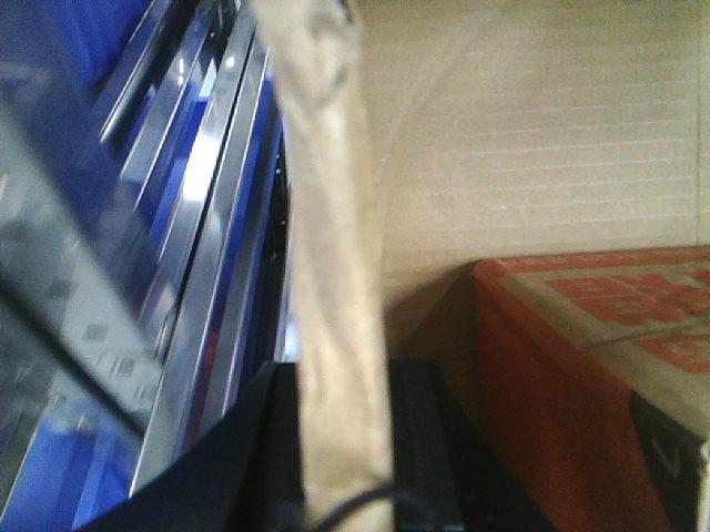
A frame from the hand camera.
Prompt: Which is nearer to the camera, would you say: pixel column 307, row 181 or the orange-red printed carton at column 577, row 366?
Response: pixel column 307, row 181

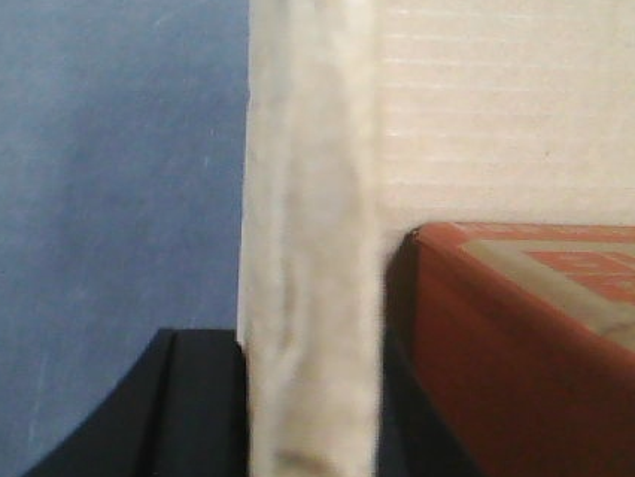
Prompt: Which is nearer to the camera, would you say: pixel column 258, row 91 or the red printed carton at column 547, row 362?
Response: pixel column 258, row 91

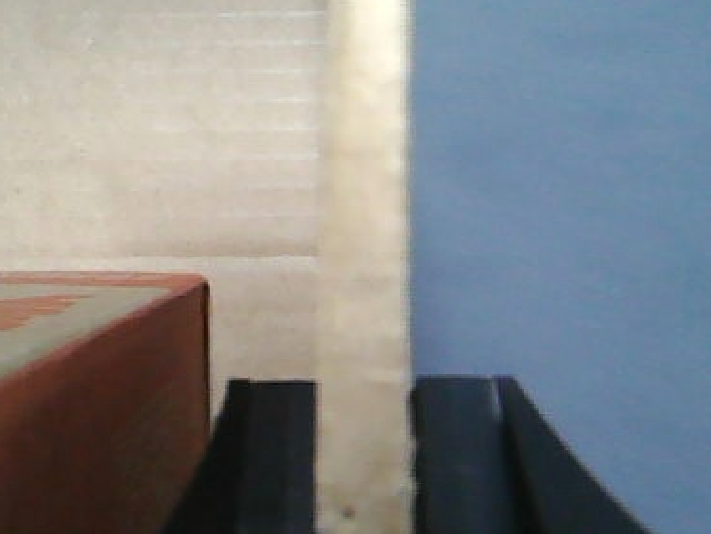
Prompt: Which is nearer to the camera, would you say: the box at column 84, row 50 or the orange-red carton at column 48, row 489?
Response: orange-red carton

